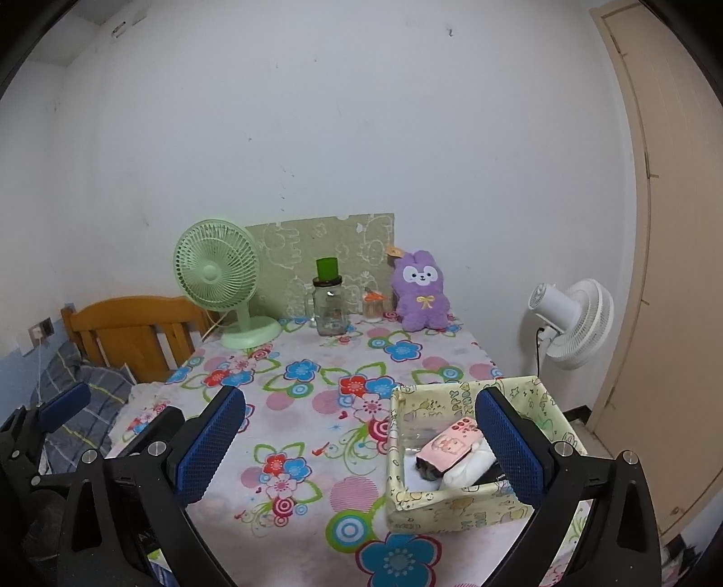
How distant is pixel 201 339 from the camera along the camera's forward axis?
2.732 feet

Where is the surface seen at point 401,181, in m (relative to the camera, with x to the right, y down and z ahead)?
(0.113, -0.349, 0.694)

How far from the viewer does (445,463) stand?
0.779 feet

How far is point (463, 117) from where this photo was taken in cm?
62.1

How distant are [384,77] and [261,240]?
1.961ft

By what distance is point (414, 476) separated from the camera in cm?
29.0

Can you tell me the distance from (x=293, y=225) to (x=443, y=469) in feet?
2.26

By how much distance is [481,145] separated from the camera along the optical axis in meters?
0.65

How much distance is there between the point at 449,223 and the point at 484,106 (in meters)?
0.40

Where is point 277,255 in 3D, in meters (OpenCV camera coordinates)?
(-0.232, -0.155, 0.761)

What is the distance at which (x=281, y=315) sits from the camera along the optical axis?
82.2cm

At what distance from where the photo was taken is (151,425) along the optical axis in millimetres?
95

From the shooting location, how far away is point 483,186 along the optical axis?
696mm

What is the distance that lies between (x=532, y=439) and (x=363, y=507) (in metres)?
0.27

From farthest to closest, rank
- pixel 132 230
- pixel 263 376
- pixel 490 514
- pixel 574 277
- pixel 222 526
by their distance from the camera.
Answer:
pixel 574 277 → pixel 132 230 → pixel 263 376 → pixel 222 526 → pixel 490 514

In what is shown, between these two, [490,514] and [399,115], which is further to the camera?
[399,115]

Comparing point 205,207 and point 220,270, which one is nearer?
point 220,270
